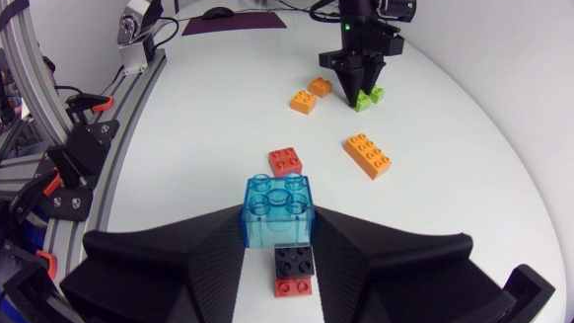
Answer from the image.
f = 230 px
Guess how far the surface at <244, 62> is from the lens.
(a) 15 cm
(b) 46 cm
(c) 27 cm
=> (b) 46 cm
dist the black brick @ <293, 259> to the surface at <280, 229>?
(a) 10 cm
(b) 20 cm
=> (a) 10 cm
The black brick @ <293, 259> closer than 7 cm to the lens?
(a) No
(b) Yes
=> (a) No
The surface at <253, 278> is how far from the camera?
(a) 19 cm
(b) 12 cm
=> (a) 19 cm
Please tell me the depth of the surface at <137, 166> as seen from the camera.
(a) 26 cm
(b) 8 cm
(c) 14 cm
=> (a) 26 cm
